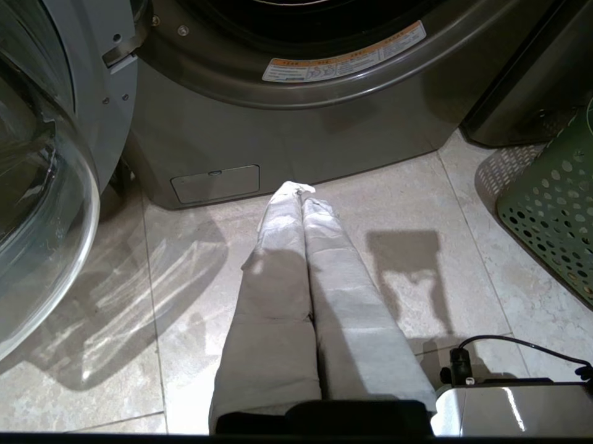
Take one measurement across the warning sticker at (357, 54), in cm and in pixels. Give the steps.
Physical size: about 23.6 cm
Edges: (262, 79), (424, 37)
Size in the image = sqrt((424 - 262)^2 + (79 - 37)^2) = 167 px
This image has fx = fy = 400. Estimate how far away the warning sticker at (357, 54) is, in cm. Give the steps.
Distance = focal length * physical size / size in the image = 400 * 23.6 / 167 = 56.5 cm
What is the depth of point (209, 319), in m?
0.756
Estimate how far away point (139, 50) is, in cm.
43.8
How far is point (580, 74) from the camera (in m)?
0.692
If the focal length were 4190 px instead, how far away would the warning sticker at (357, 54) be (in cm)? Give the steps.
Distance = focal length * physical size / size in the image = 4190 * 23.6 / 167 = 592.1 cm
